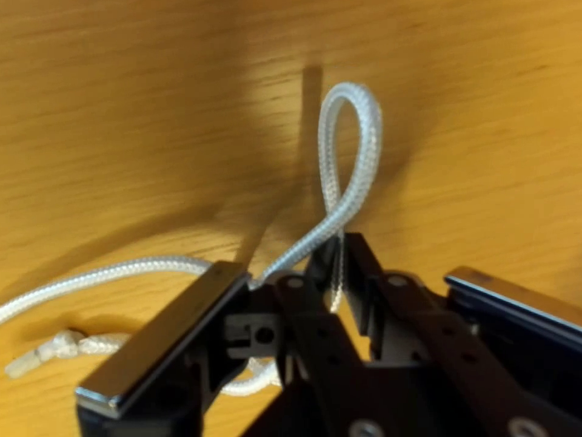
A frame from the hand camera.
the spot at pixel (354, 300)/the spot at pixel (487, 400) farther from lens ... the spot at pixel (354, 300)
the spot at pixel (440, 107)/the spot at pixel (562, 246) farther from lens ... the spot at pixel (562, 246)
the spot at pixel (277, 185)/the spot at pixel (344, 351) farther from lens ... the spot at pixel (277, 185)
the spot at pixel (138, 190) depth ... 6 inches
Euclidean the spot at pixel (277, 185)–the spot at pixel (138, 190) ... 2 inches
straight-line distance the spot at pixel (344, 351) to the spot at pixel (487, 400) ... 1 inch
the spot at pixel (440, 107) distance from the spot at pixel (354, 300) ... 3 inches
